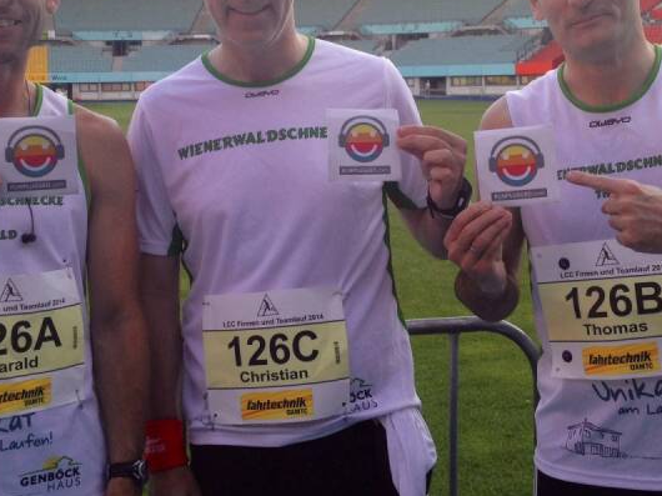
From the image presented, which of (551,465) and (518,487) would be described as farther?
(518,487)

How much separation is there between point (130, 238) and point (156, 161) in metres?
0.22

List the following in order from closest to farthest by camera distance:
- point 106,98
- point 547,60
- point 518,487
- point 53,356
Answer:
point 53,356 → point 518,487 → point 547,60 → point 106,98

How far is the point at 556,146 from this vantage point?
7.66 feet

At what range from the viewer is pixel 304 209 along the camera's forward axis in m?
2.24

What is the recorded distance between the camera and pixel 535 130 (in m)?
2.18

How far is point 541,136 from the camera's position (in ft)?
7.15

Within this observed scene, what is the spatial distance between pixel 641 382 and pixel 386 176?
0.83 metres

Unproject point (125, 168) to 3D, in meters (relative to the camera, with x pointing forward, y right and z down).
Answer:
(2.26, -0.50, -0.19)

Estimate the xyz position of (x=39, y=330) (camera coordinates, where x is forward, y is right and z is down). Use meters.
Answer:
(2.16, -0.67, 0.19)

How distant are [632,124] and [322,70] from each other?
0.79 metres

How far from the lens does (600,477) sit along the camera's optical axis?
233cm

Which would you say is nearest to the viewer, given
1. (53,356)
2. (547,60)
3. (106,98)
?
(53,356)

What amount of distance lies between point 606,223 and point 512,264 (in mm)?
308

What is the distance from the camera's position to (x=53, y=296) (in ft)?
7.09

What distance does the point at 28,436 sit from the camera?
7.07 ft

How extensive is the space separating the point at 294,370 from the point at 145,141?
68cm

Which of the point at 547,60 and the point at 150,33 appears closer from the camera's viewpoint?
the point at 547,60

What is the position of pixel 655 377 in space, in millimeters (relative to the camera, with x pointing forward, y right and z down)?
(2339, 805, 321)

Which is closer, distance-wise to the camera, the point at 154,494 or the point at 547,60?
the point at 154,494

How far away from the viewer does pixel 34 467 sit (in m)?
2.15

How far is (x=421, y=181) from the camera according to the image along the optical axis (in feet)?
7.93

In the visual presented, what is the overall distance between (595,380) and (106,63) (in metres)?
55.8
